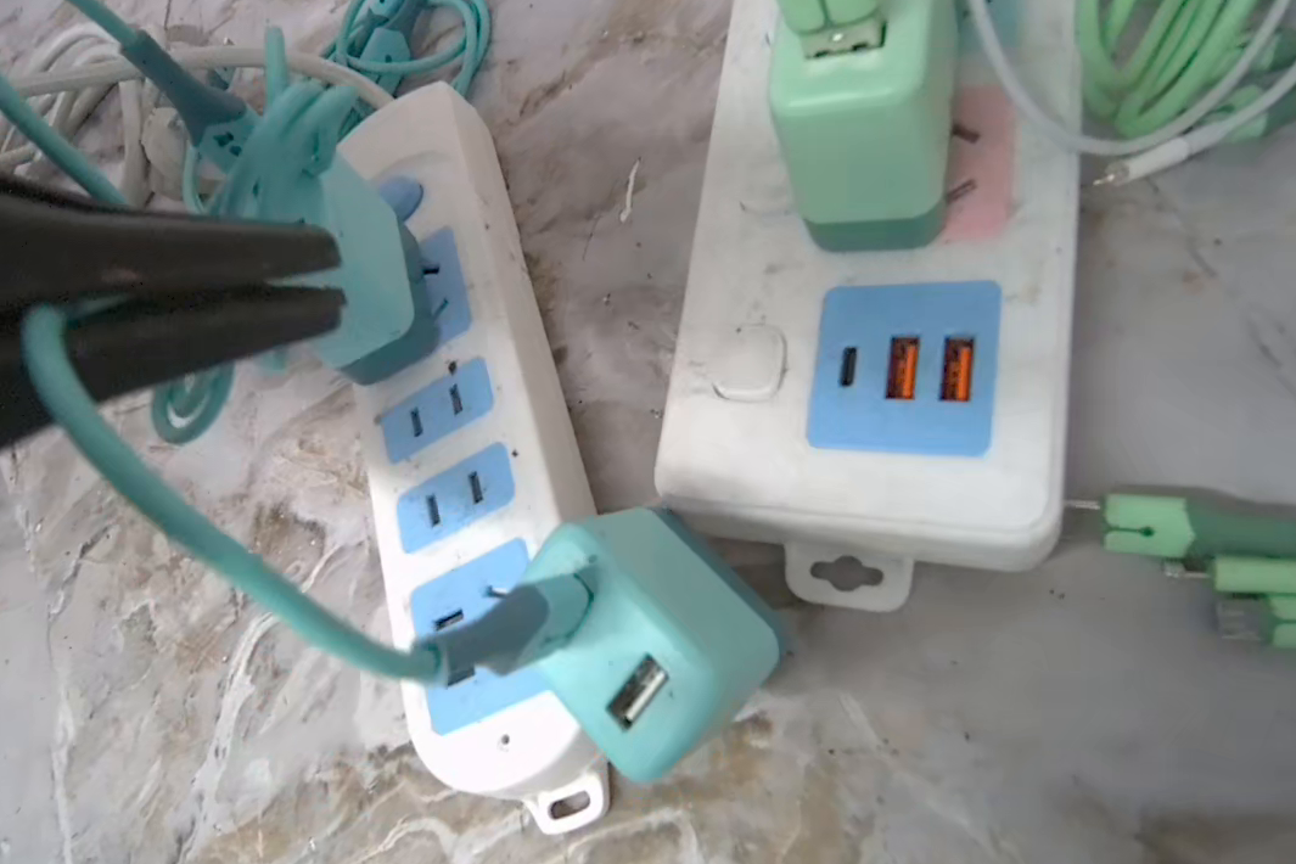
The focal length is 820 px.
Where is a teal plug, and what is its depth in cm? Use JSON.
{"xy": [673, 645], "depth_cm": 13.3}
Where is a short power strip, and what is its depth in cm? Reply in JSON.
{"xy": [471, 453], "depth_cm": 20.3}
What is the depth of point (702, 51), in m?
0.243
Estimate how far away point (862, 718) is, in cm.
17.4
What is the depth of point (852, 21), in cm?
12.5
